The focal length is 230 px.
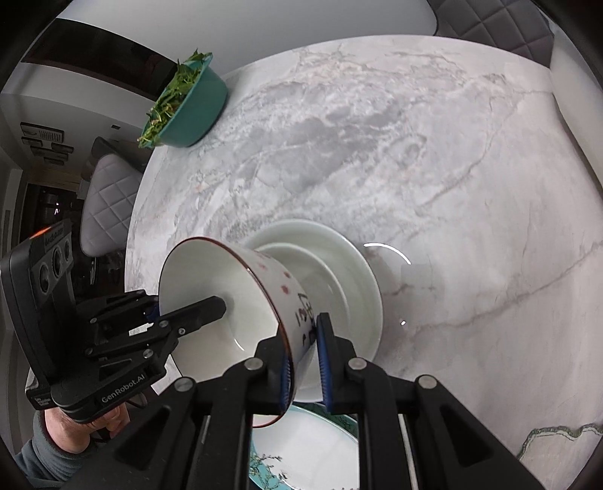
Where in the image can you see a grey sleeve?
(51, 458)

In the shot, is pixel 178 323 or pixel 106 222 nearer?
pixel 178 323

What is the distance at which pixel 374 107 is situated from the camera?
8.15 inches

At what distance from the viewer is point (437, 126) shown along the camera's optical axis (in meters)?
0.174

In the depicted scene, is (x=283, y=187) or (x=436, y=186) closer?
(x=436, y=186)

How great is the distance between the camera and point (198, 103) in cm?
28.2

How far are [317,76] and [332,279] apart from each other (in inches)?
11.00

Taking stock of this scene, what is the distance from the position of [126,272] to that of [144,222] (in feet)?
0.568

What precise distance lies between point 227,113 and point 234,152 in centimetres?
10.3

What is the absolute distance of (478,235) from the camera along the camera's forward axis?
156 mm

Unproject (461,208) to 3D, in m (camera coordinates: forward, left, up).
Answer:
(0.165, -0.141, 0.046)

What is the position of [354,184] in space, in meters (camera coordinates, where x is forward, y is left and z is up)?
(0.216, -0.052, 0.075)

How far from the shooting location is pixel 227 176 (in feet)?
1.006

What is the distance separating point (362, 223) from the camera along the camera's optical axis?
0.690 ft

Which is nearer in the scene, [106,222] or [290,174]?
[290,174]

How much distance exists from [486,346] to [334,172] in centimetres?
22.5

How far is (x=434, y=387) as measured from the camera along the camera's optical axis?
60 millimetres

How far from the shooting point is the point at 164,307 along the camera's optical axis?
0.137m
